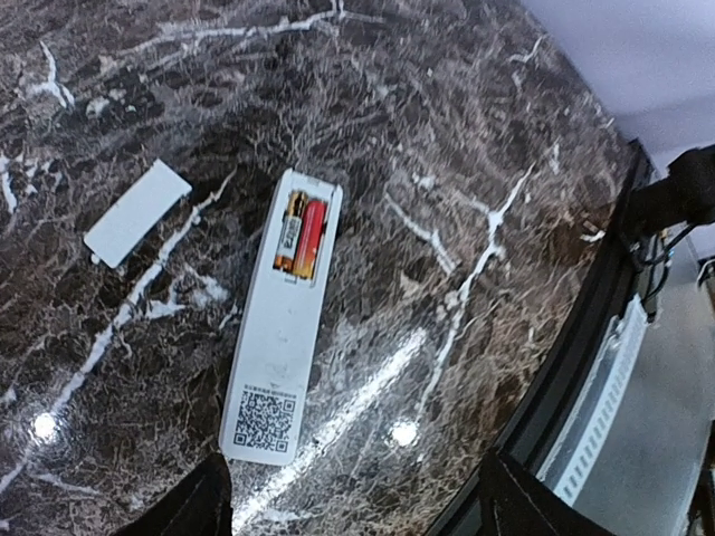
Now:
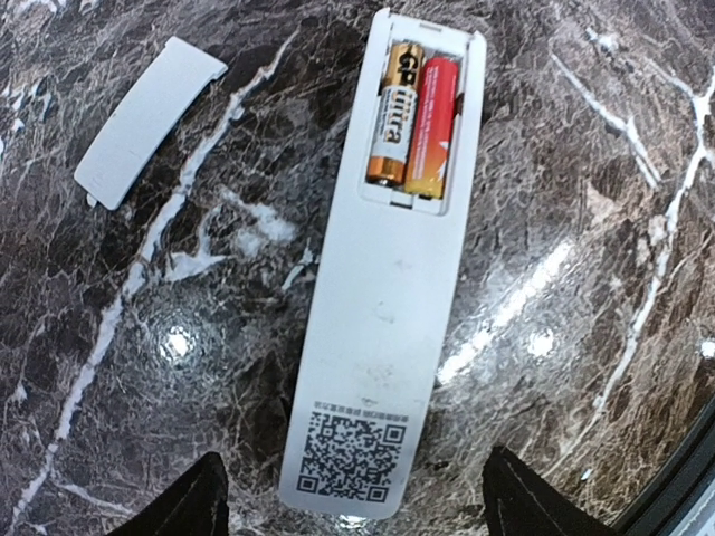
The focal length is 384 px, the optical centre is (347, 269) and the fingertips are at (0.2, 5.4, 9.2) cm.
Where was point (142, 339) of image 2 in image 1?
[125, 355]
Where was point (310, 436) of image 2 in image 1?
[241, 406]
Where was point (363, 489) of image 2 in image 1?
[273, 442]
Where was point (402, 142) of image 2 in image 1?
[292, 248]
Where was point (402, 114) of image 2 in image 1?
[293, 232]
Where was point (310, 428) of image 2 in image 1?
[241, 401]
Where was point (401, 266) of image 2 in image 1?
[290, 312]
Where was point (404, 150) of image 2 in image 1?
[293, 252]
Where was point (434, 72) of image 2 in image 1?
[312, 209]
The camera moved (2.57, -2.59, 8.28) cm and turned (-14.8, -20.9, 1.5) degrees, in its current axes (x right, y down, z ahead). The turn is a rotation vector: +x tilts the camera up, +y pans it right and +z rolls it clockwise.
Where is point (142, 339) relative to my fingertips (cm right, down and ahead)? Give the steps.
In image 1: (125, 355)
Lens distortion: too large to triangulate
Depth by eye ≈ 11.2 cm
Right of the camera ≈ -6.7 cm
Down from the camera ≈ 2.3 cm
From the fingertips = (right, down, depth) − fingertips = (-6.7, 2.3, 11.2) − (0.2, 5.4, 9.2) = (-6.9, -3.1, 2.0) cm
Between the fingers? no
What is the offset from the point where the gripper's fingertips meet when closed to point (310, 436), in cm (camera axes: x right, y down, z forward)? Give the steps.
In image 1: (241, 406)
Lens distortion: small
Without the rotation = (241, 406) rotated by (14.8, 20.9, -1.5) degrees = (388, 299)
Disparity in y = 299 − 436 = -137 px
Pixels from centre = 299 − 269 = 30 px
Depth = (focal length × move down − pixels from centre × move ahead) / disparity = (384 × (-2.59) − 30 × 8.28) / (-137) = (-994.56 − 248.4) / (-137) = -1242.96 / (-137) = 9.1 cm
Right of the camera ≈ -1.0 cm
Down from the camera ≈ 4.2 cm
From the fingertips = (right, down, depth) − fingertips = (-1.0, 4.2, 9.1) − (0.2, 5.4, 9.2) = (-1.2, -1.2, -0.1) cm
Between the fingers? maybe
